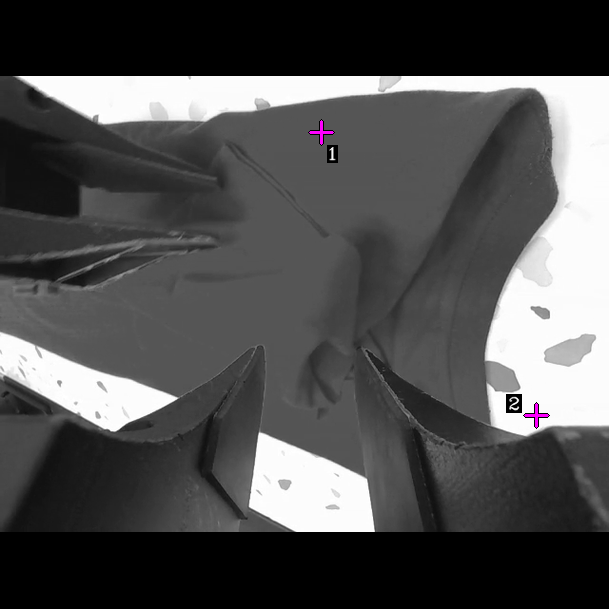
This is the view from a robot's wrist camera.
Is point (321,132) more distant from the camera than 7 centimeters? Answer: Yes.
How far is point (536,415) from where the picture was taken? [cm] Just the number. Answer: 18.8
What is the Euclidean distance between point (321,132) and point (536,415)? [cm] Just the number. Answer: 17.6
